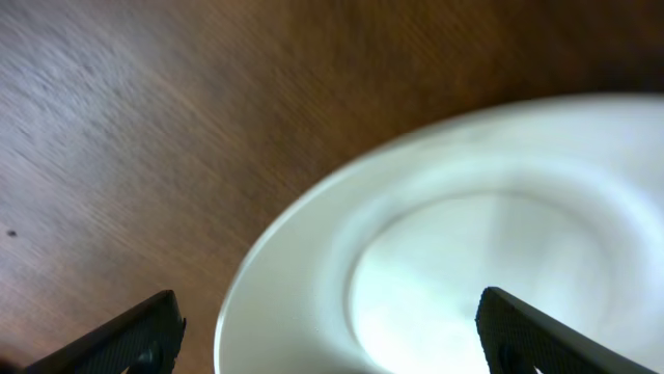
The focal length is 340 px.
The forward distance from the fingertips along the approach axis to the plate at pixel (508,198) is 0.05 meters.
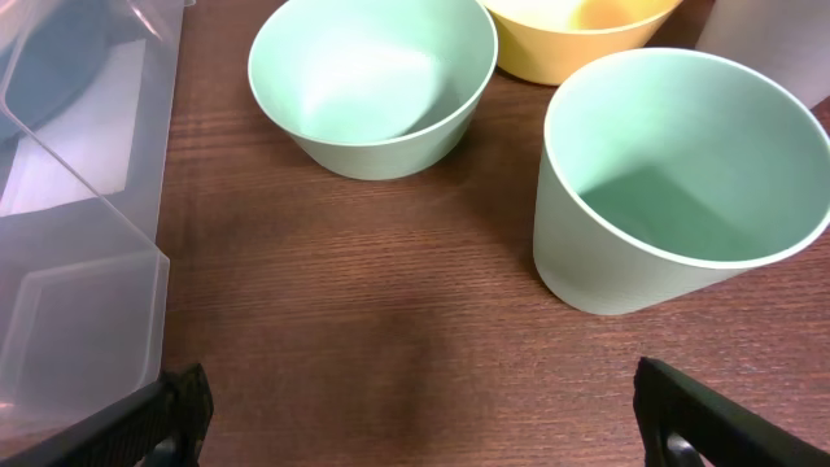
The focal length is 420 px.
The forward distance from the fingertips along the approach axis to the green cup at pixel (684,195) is 0.09 meters.
